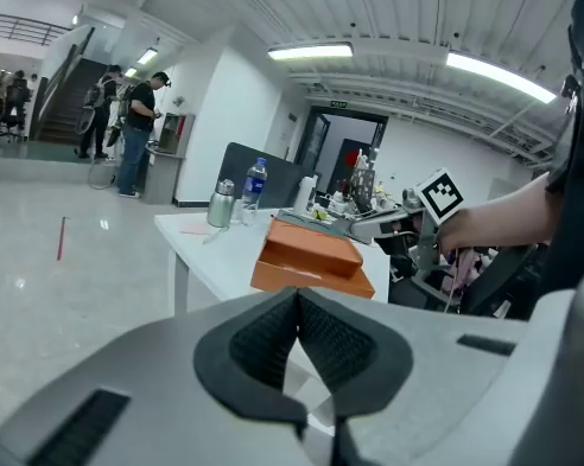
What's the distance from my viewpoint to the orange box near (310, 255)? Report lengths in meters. around 0.419 m
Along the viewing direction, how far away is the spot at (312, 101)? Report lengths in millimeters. around 3481 mm
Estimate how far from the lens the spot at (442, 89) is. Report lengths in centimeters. around 155.1 cm
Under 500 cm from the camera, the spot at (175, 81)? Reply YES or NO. YES
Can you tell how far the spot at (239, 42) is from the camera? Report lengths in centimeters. around 163.8 cm
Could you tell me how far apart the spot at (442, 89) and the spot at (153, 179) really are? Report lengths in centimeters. around 420.1 cm
